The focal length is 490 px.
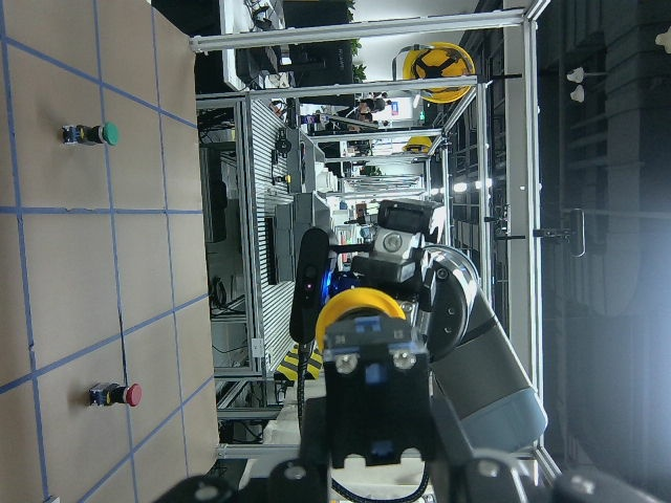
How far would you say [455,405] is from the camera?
1.408 ft

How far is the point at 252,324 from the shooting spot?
198.8cm

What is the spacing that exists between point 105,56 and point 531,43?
1.022 metres

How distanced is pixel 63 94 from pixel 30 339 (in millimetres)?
397

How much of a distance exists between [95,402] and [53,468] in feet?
0.412

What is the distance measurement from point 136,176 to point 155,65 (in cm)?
29.2

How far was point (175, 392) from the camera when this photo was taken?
117.9cm

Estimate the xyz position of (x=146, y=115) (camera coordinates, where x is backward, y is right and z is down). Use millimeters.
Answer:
(-1080, -427, -306)

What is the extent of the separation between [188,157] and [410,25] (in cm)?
68.4

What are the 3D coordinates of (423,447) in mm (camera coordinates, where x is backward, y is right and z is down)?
(-140, 24, 56)

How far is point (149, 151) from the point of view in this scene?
1087 millimetres

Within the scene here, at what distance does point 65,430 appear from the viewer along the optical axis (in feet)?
2.542

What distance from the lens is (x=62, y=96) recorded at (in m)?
0.796

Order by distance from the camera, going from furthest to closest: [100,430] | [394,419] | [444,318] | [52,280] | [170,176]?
1. [170,176]
2. [100,430]
3. [52,280]
4. [444,318]
5. [394,419]

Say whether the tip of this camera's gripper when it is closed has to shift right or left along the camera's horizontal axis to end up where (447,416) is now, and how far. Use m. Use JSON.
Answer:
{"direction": "right", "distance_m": 0.020}

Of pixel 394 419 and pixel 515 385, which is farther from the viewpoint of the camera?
pixel 515 385

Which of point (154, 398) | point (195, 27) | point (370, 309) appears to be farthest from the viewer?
point (195, 27)

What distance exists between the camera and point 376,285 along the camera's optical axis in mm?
252

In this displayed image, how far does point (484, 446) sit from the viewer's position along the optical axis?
42.1cm

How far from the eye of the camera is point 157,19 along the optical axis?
1147mm

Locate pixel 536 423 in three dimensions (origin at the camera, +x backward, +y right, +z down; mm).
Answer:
(-424, 173, 149)

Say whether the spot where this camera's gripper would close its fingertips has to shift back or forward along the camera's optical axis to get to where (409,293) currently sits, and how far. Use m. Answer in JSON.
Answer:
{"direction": "forward", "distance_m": 0.104}

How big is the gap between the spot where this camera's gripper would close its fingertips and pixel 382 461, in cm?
2.0

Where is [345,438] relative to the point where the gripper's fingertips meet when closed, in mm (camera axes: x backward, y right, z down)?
(21, -10, -4)

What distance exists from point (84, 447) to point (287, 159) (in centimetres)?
188.6

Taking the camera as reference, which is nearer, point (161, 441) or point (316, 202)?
point (161, 441)
